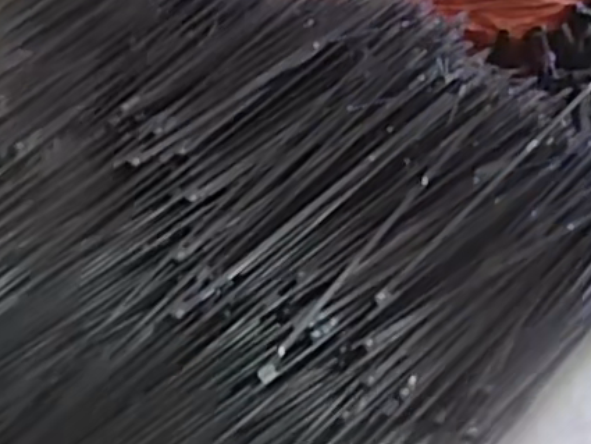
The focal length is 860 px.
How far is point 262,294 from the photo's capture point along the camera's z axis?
0.460 m

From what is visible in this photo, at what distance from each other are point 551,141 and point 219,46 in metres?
0.230

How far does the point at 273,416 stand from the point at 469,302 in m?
0.125

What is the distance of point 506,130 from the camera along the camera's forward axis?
1.706ft

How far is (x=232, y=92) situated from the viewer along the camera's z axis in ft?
1.789

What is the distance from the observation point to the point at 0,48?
0.605 meters

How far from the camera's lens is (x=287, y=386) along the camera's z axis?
43.5cm

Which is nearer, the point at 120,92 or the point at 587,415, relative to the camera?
the point at 587,415

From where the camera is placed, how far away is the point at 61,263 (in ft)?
1.557

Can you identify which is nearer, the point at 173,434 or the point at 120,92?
the point at 173,434

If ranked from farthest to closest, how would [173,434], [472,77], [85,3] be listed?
[85,3] > [472,77] > [173,434]

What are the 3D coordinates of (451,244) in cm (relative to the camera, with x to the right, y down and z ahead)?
(8.8, 1.2, 47.8)

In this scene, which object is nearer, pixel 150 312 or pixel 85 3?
pixel 150 312

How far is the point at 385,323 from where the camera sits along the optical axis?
45.1 cm

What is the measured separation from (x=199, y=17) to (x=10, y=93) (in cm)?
13.8

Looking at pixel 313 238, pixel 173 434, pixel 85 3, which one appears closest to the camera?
pixel 173 434

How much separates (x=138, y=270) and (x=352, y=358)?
12.5 centimetres

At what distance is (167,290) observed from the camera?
0.463m

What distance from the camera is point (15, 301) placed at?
1.517 ft

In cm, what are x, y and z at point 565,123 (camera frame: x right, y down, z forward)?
(17.0, -6.2, 52.9)

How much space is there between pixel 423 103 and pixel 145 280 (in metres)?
0.200

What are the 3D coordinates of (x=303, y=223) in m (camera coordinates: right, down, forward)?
(0.005, 0.001, 0.485)

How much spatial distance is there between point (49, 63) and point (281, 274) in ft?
0.790
